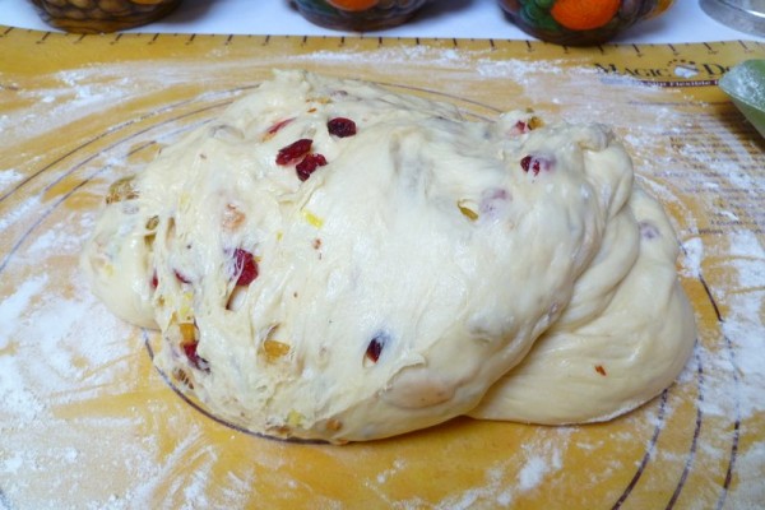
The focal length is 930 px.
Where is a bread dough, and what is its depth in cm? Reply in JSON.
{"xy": [389, 265], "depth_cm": 42.2}
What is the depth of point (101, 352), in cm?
50.7
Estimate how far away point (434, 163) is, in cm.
44.8
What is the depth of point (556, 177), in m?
0.432
